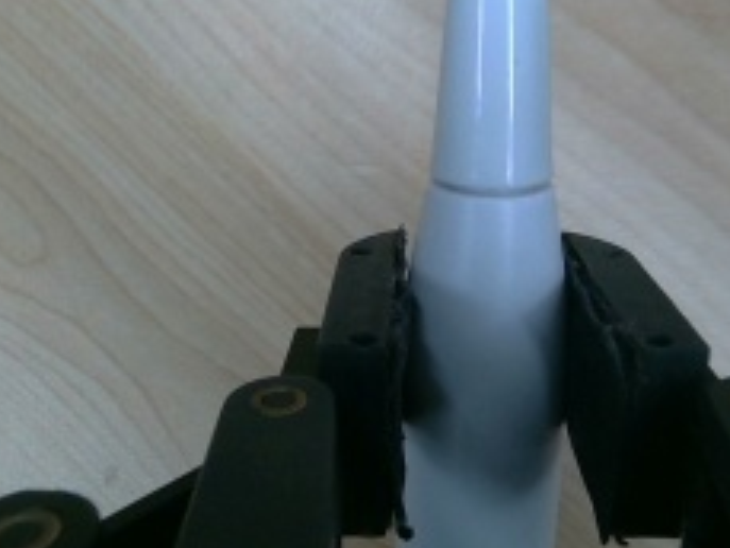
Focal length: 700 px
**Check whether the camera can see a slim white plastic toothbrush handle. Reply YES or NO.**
YES

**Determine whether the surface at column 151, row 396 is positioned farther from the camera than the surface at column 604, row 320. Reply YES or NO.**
YES

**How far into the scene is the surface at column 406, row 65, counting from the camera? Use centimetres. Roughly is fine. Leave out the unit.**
14

